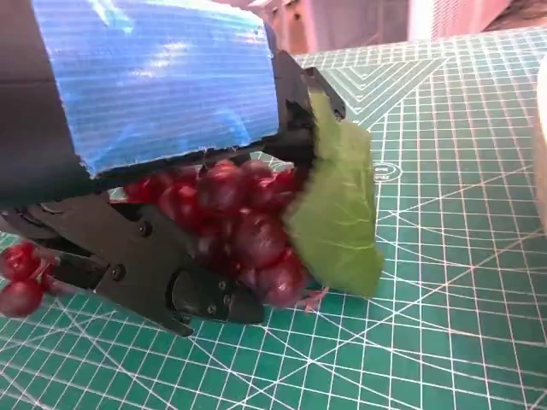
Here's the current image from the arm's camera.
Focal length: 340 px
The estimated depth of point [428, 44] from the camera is 0.310 m.
